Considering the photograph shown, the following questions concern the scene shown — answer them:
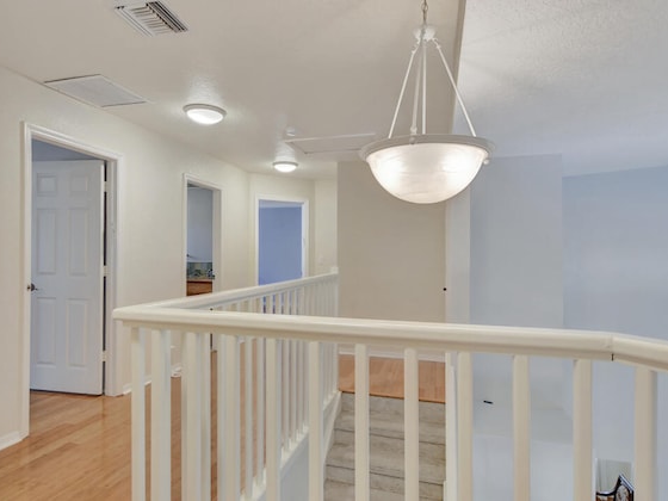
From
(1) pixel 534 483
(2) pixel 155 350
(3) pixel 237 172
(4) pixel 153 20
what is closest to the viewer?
(2) pixel 155 350

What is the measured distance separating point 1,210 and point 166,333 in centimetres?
191

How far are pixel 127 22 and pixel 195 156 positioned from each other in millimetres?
2389

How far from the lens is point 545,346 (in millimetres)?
864

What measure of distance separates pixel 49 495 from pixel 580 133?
384 cm

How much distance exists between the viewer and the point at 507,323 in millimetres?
3662

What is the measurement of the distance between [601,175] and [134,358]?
181 inches

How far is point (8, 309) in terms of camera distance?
239 cm

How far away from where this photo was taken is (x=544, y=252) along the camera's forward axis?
11.8ft

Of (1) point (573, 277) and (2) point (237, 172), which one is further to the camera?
(2) point (237, 172)

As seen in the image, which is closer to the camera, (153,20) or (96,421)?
(153,20)

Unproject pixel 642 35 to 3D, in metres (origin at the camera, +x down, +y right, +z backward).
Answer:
(-0.80, 1.14, -1.43)

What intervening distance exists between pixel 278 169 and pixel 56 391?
310cm

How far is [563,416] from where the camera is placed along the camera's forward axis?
134 inches

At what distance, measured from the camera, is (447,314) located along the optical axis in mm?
3728

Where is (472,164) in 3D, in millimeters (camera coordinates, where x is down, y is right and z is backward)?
(-287, 461, -1285)

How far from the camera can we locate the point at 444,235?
14.0 ft

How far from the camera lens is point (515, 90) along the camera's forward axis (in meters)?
1.97

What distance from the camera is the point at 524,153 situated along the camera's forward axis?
3.49 meters

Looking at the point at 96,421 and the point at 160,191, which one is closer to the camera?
the point at 96,421

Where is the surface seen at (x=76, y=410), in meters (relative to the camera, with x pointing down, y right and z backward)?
(1.20, -1.93, -2.89)

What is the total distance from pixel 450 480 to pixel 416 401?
4.80 ft

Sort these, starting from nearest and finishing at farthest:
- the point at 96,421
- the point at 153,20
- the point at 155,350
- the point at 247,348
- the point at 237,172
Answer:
the point at 155,350, the point at 247,348, the point at 153,20, the point at 96,421, the point at 237,172
